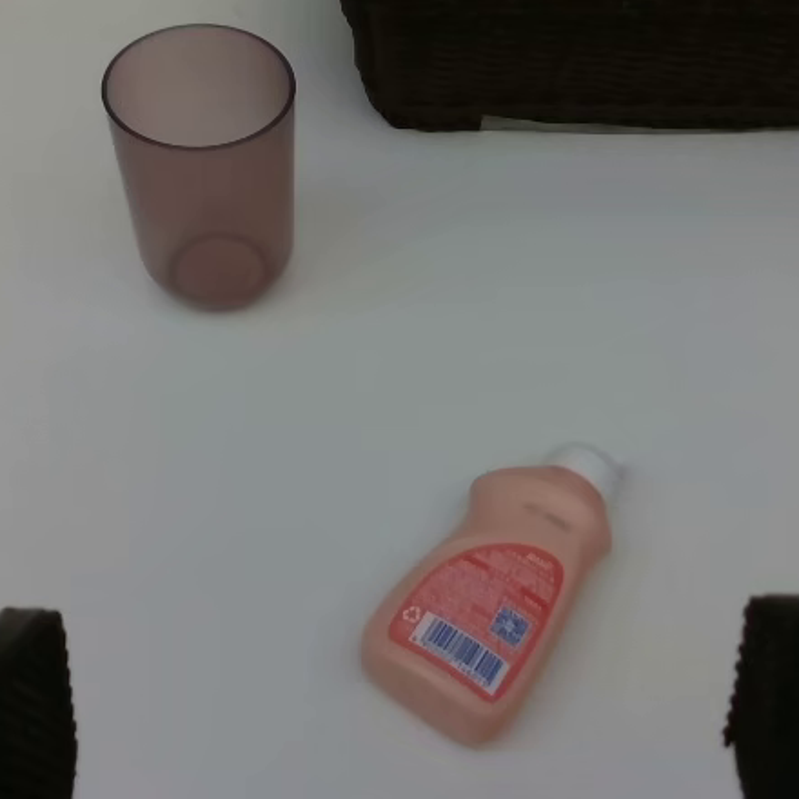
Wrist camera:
**For a person facing the camera, which one is on their left, the pink bottle @ (460, 640) or the mauve cup?
(A) the pink bottle
(B) the mauve cup**
(A) the pink bottle

**If your eyes travel up the frame, which of the pink bottle @ (460, 640) or the mauve cup is the final one they meet?
(A) the mauve cup
(B) the pink bottle**
(A) the mauve cup

**If the robot kept only the left half of the image, would the mauve cup still be visible?
(A) no
(B) yes**
(B) yes

**To centre the dark basket @ (734, 28) in the photo, should the camera be panned right or left?
(A) left
(B) right**
(B) right

**Picture a shutter sliding up over the image from the bottom. Which gets covered first: the mauve cup or the pink bottle @ (460, 640)?
(A) the pink bottle
(B) the mauve cup**
(A) the pink bottle

